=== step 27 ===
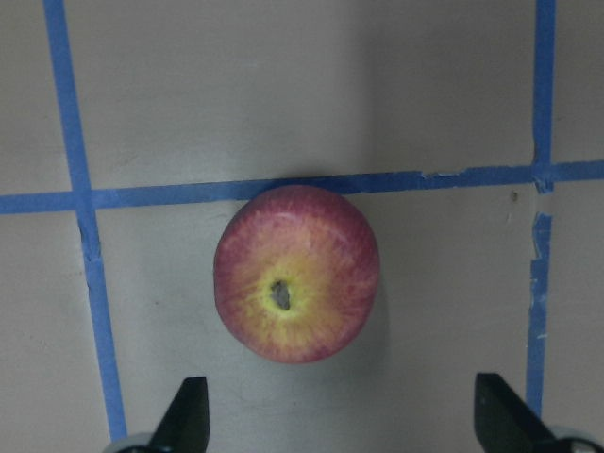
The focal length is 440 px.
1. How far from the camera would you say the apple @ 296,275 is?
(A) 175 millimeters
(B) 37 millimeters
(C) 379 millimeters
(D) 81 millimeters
A
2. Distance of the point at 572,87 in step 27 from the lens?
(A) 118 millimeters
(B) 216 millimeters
B
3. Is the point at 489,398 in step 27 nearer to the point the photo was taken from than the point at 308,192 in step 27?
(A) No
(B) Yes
B
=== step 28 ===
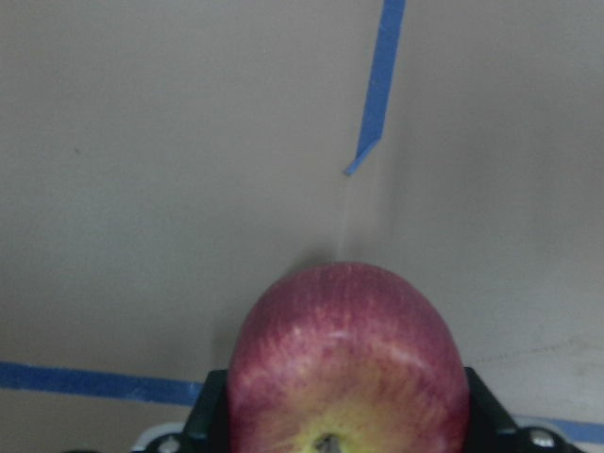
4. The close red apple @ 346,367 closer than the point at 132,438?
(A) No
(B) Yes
B
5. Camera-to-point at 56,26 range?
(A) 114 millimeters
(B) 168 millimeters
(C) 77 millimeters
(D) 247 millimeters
B
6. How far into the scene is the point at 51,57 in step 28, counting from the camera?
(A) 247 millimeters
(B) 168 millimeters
B
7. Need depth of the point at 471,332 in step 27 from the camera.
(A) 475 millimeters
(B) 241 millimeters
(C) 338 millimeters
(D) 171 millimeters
B
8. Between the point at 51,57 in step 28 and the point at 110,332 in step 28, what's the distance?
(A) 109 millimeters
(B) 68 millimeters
A
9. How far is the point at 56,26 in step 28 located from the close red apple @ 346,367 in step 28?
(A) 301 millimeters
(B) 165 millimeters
B
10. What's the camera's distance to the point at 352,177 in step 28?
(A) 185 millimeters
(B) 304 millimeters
A
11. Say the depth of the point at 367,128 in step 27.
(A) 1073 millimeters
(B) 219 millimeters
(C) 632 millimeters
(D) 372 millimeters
B
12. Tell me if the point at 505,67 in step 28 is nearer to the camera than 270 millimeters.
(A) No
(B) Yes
B
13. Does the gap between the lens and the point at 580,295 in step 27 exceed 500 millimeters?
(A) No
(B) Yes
A
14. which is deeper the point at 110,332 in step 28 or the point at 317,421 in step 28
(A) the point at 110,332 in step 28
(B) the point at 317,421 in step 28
A
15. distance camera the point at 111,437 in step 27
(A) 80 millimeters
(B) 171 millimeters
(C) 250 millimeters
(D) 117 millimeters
C
